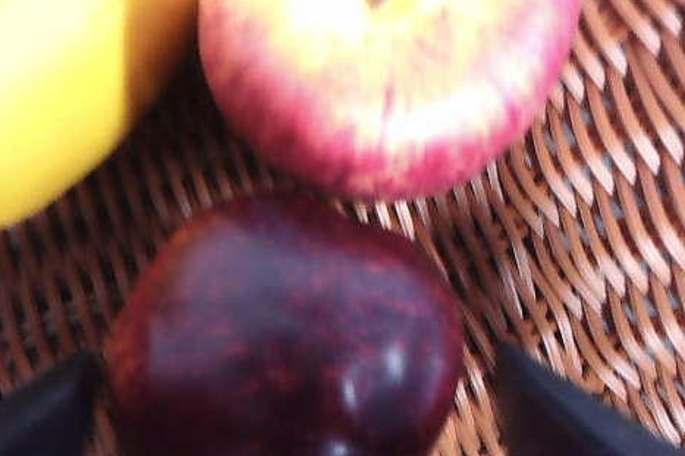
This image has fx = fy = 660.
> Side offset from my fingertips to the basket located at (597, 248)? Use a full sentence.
The TCP must translate sideways to align with the basket, by 7 centimeters to the right.
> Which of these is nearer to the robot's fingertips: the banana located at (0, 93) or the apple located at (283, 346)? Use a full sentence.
When the banana and the apple located at (283, 346) are compared by distance to the fingertips, the closer is the apple.
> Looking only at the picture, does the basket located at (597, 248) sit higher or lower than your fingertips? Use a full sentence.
The basket located at (597, 248) is higher in the picture.
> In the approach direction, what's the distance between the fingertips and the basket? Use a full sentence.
The approach depth from the fingertips to the basket is about 3 centimeters.
